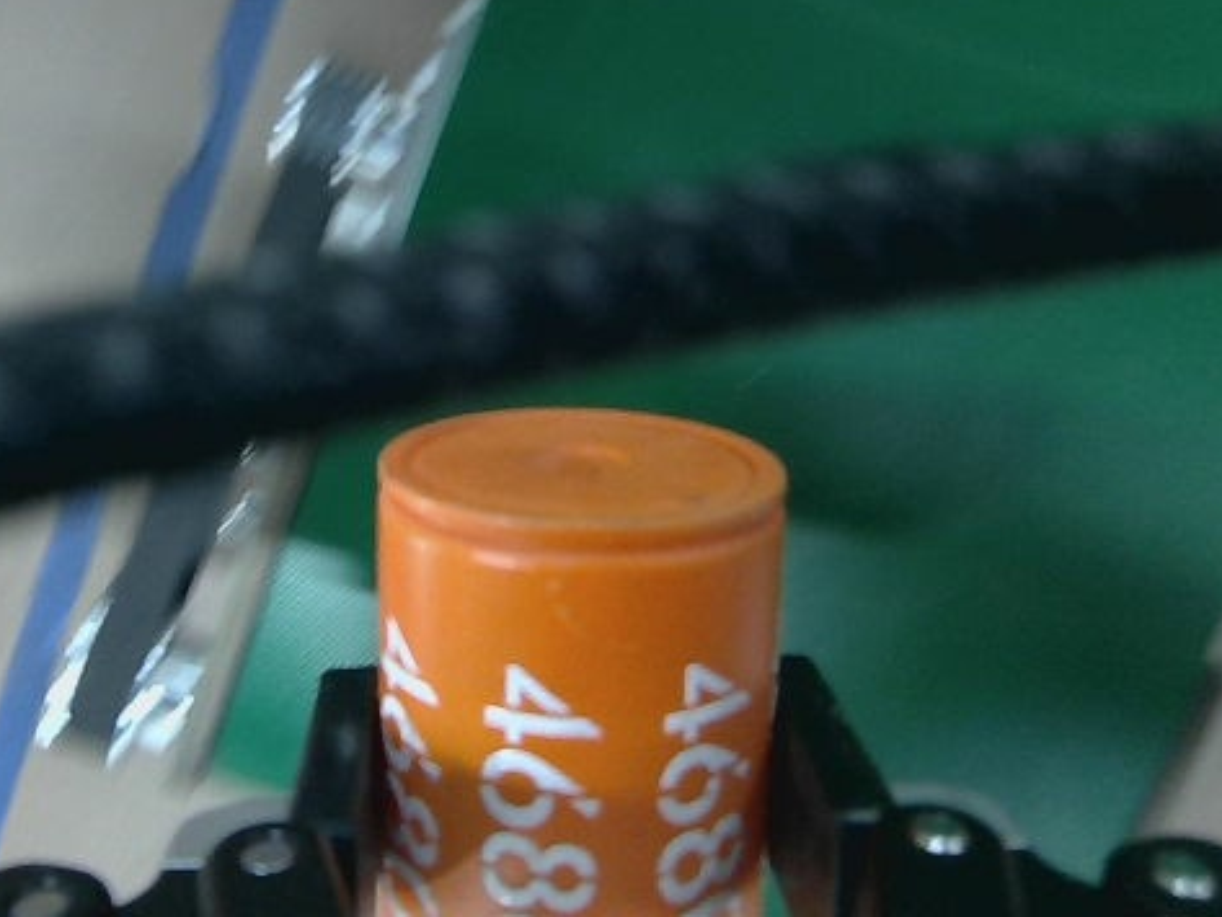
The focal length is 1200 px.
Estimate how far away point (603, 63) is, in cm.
18.4
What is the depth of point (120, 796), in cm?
27.8
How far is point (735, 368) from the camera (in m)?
0.189
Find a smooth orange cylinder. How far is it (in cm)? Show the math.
Position in the image: (574, 556)
Opposite edges: (380, 661), (772, 664)
Size in pixels = √((772 - 380)² + (664 - 661)²) = 392 px
True size ≈ 4.3 cm
Depth = focal length · true size / size in pixels = 1200 · 4.3 / 392 = 13.2 cm
